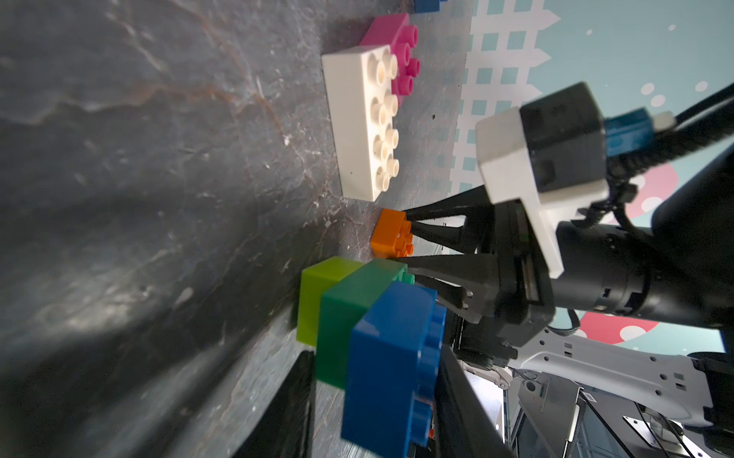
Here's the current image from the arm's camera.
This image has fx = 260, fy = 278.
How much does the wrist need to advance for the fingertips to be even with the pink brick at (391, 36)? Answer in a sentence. Ignoring sideways offset, the pink brick at (391, 36) is ahead of the fingertips along the tool axis by 9.3 cm.
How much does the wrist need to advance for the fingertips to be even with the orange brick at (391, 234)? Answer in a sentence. Ignoring sideways offset, the orange brick at (391, 234) is ahead of the fingertips along the tool axis by 10.9 cm.
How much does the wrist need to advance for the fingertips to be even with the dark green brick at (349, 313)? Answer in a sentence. Ignoring sideways offset, the dark green brick at (349, 313) is ahead of the fingertips along the tool axis by 0.8 cm.
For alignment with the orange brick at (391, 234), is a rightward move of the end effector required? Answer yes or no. Yes
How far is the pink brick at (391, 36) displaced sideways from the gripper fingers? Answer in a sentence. The left/right gap between the gripper fingers and the pink brick at (391, 36) measures 1.0 cm to the right.
